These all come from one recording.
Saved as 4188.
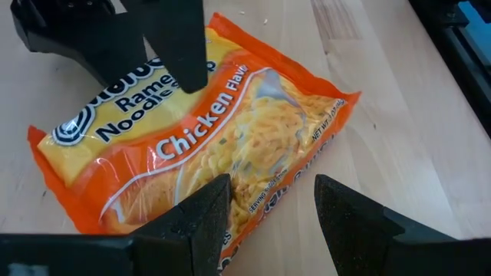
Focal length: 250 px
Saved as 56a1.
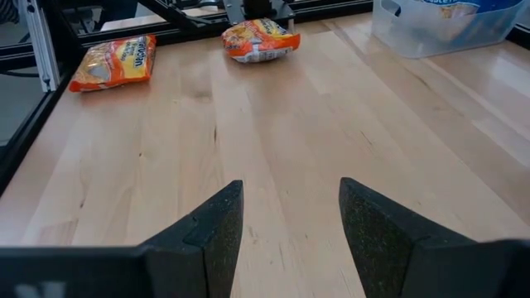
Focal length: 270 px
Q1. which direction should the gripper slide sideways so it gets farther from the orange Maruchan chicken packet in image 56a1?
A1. right

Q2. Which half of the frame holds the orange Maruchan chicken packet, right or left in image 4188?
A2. left

